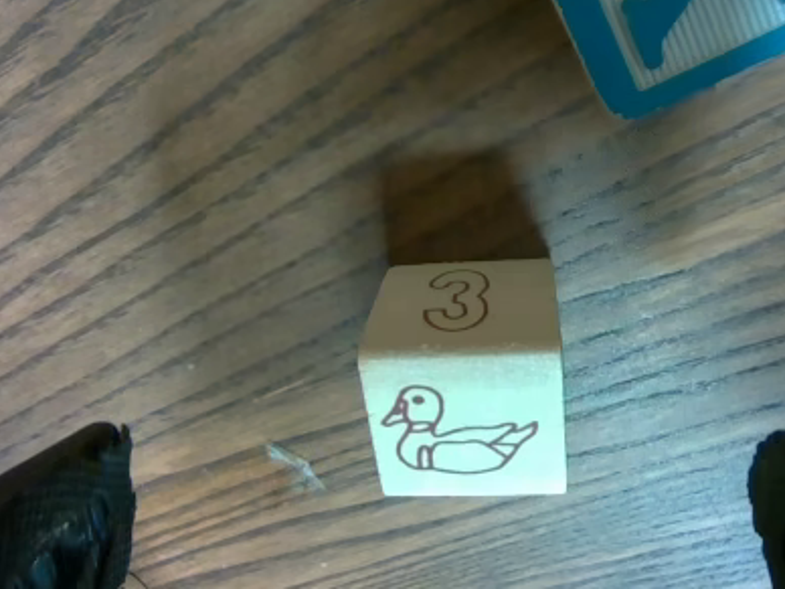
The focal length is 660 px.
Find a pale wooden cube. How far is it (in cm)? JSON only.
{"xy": [458, 357], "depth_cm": 9.6}
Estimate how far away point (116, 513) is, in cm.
8.5
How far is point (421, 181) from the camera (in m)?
0.117
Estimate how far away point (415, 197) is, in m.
0.118
